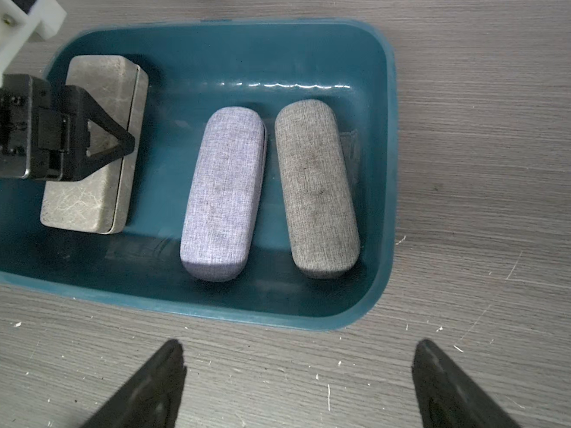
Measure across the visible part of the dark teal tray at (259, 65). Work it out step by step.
True span ~ 24.6 cm
Edge pixels: (176, 312), (208, 21)
Apparent span = sqrt((208 - 176)**2 + (312 - 21)**2) = 293 px
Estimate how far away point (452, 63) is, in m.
0.319
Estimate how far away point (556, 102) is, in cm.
28.4
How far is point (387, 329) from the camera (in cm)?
24.1
